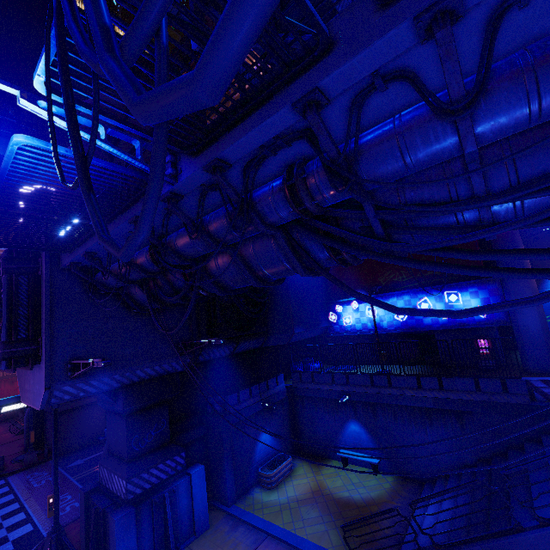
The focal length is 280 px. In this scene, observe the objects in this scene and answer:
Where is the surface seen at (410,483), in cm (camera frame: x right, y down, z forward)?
(692, 1066, 1406)

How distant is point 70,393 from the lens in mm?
10102

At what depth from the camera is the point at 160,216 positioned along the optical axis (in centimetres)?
696

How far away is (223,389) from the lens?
17.7 metres

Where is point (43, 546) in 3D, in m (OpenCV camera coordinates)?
(-11.03, 12.92, 13.10)

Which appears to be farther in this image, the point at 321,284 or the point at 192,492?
the point at 321,284

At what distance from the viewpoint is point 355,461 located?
641 inches

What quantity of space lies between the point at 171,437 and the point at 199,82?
16562 mm

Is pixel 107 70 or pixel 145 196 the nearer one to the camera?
pixel 107 70

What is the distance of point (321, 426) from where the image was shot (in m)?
17.7

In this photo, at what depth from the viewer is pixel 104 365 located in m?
7.91

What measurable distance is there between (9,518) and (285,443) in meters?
16.5

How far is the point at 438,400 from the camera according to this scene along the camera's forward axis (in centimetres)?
1367

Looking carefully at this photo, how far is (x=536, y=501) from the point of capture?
8359mm

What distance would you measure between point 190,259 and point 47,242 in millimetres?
4677

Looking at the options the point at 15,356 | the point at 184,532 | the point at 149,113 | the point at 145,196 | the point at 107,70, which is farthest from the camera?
the point at 184,532

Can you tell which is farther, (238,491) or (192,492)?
(238,491)

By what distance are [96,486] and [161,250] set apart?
12587mm

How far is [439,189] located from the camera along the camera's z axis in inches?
172

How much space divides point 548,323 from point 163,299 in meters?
26.9

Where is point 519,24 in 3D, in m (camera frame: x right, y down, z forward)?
(2.71, -2.78, 3.05)

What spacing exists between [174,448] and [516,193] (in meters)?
15.4

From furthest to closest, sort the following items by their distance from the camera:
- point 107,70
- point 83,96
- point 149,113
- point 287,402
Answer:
1. point 83,96
2. point 287,402
3. point 107,70
4. point 149,113
